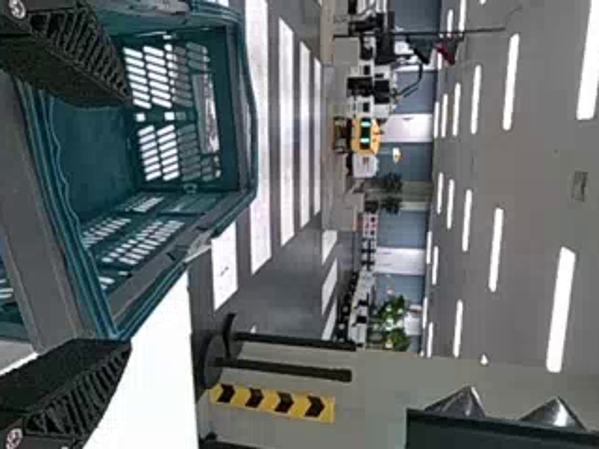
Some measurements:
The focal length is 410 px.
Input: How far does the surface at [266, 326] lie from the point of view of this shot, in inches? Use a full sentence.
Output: The distance between the lens and the surface at [266, 326] is 150 inches.
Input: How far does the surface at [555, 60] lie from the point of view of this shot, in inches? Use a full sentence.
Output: The distance between the lens and the surface at [555, 60] is 170 inches.
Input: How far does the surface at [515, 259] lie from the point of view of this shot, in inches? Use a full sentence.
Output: The distance between the lens and the surface at [515, 259] is 207 inches.
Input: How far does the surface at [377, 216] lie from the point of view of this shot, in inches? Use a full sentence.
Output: The distance between the lens and the surface at [377, 216] is 508 inches.
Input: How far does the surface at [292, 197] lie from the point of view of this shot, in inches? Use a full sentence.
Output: The distance between the lens and the surface at [292, 197] is 181 inches.
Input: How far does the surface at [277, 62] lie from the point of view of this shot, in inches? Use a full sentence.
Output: The distance between the lens and the surface at [277, 62] is 148 inches.
